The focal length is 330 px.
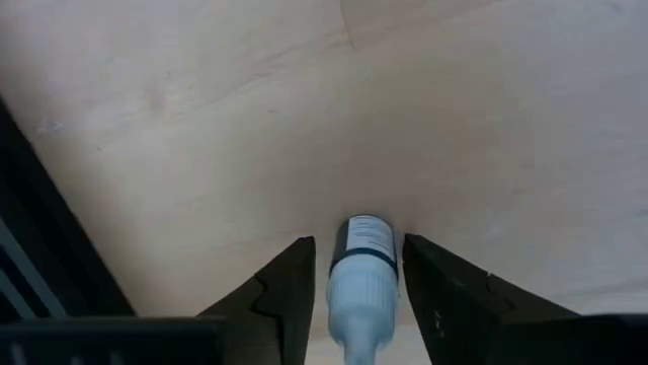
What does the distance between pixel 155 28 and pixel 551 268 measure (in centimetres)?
13.8

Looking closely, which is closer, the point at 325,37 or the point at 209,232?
the point at 325,37

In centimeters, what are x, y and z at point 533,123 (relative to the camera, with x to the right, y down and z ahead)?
(5.6, -1.7, 8.9)

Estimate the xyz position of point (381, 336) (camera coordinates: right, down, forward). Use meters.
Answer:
(0.012, 0.034, 0.073)

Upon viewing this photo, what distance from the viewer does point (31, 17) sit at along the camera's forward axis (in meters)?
0.093

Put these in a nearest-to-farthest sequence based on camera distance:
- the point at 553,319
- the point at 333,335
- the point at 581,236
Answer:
1. the point at 553,319
2. the point at 333,335
3. the point at 581,236

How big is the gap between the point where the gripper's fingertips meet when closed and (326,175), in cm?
2.6

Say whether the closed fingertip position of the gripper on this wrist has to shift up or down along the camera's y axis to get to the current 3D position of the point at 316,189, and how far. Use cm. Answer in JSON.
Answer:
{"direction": "up", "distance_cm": 1.8}

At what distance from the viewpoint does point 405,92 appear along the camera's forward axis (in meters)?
0.089

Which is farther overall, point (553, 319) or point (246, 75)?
point (246, 75)

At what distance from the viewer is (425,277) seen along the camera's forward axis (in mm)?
85

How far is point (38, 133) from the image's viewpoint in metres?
0.106

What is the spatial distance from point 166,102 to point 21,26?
4.6cm

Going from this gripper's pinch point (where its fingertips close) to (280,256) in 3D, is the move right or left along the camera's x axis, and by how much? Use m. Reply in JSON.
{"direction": "left", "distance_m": 0.022}

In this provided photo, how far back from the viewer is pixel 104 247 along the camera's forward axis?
4.67 inches

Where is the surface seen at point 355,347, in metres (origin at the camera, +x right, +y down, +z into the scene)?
(0.006, 0.035, 0.071)

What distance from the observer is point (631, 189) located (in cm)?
9.2

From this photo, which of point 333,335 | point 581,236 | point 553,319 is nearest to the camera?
point 553,319

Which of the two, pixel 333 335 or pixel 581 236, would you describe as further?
pixel 581 236

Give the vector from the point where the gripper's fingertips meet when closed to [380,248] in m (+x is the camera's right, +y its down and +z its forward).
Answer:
(0.004, -0.002, -0.021)

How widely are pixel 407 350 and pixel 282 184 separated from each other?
7.6 cm

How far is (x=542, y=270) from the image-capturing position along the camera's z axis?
0.103m

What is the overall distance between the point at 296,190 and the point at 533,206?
0.071m

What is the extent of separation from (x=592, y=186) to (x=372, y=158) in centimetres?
6.3

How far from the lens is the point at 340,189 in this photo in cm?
10.1

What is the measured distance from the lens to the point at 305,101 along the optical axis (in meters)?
0.093
